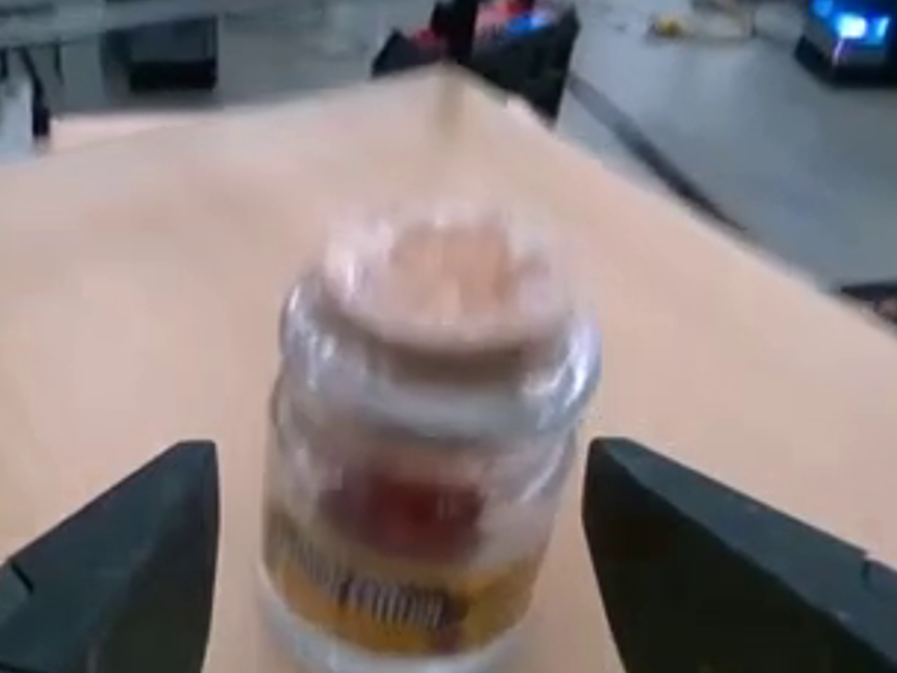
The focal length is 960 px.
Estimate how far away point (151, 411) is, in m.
0.173
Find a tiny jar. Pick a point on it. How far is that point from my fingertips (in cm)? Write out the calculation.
Where the fingertips would meet: at (408, 504), depth ≈ 10.9 cm
Tiny jar: at (423, 453), depth ≈ 9.8 cm
Forward = object depth - fingertip depth = 9.8 - 10.9 = -1.1 cm
Right of the fingertips ≈ 0.1 cm
Down from the fingertips ≈ -0.7 cm
Total distance = sqrt(forward^2 + right^2 + down^2) = sqrt((-1.1)^2 + 0.1^2 + (-0.7)^2) = 1.3 cm
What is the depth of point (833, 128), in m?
2.494
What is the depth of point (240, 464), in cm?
16.4
